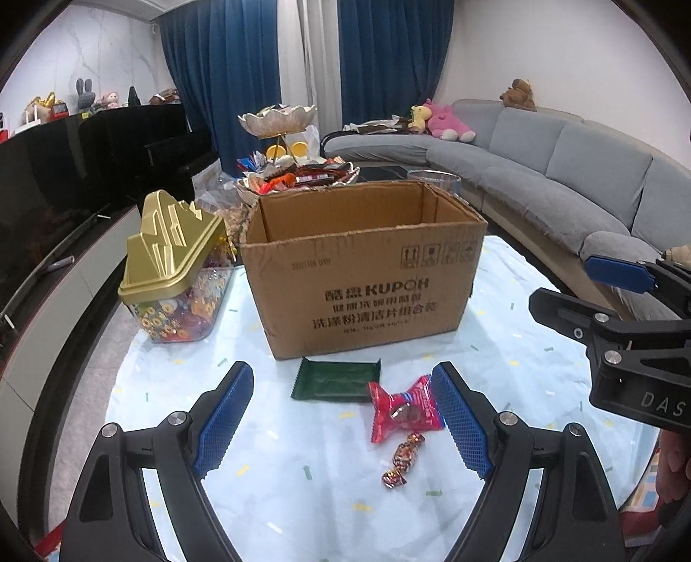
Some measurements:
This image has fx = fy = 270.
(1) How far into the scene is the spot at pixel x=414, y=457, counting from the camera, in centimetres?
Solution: Around 19.3 cm
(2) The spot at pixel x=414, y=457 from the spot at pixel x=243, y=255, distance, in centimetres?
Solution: Around 22.6 cm
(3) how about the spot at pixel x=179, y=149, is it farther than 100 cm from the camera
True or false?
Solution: True
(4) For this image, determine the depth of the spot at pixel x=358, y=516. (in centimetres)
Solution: Around 16.3 cm
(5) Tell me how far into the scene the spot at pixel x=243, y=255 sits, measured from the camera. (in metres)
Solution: Around 0.208 m
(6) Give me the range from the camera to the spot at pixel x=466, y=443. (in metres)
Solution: Around 0.074 m
